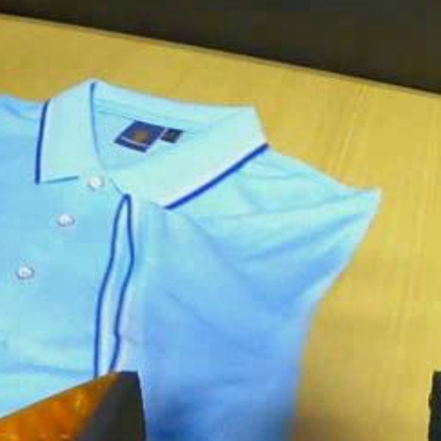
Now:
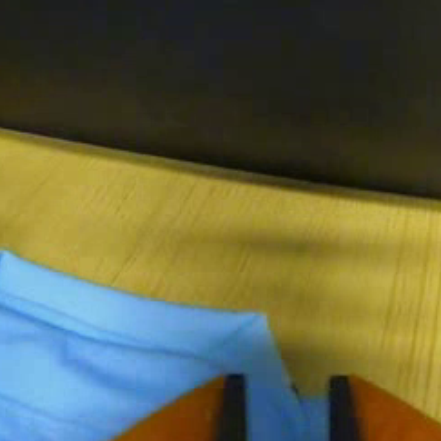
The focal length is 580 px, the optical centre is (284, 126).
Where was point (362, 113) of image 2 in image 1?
[303, 12]
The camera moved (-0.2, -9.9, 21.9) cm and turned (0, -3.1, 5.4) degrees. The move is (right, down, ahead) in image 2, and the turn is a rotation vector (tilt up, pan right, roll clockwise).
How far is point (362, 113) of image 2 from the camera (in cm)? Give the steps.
Same point in image 1: (303, 12)
Lens distortion: too large to triangulate
Depth by eye ≈ 23.2 cm
